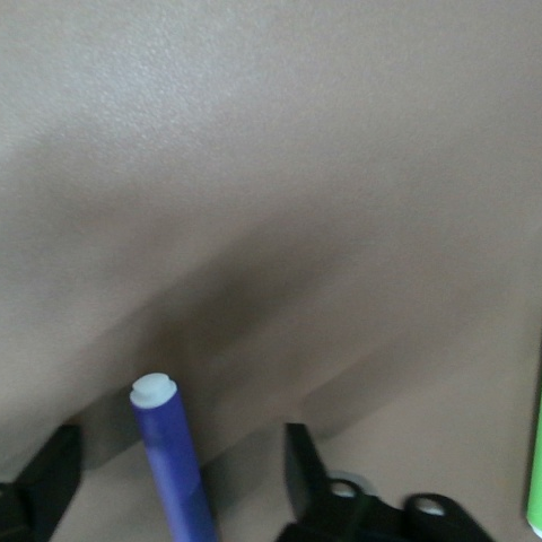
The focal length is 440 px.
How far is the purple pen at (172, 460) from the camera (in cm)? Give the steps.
Physical size ≈ 1.5 cm
Endpoints: (150, 467), (195, 454)
Size in the image = √((195 - 150)² + (467 - 454)²) = 47 px
Depth = focal length × physical size / size in the image = 440 × 1.5 / 47 = 14.0 cm
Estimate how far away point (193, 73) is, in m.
0.121
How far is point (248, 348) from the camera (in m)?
0.144
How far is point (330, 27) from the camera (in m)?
0.123
